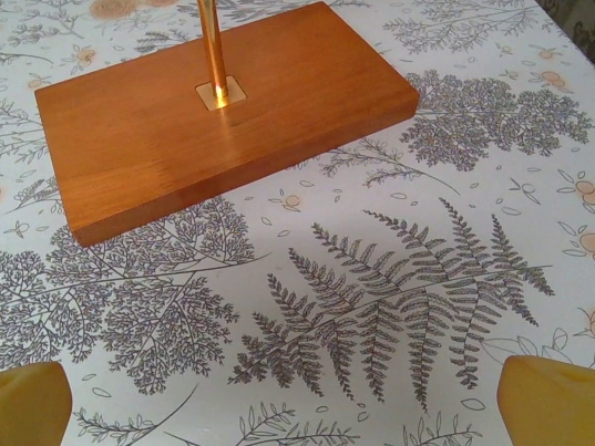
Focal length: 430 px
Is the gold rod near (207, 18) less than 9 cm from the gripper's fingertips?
No.
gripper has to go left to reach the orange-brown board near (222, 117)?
Yes.
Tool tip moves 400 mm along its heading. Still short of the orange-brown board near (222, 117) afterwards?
No.
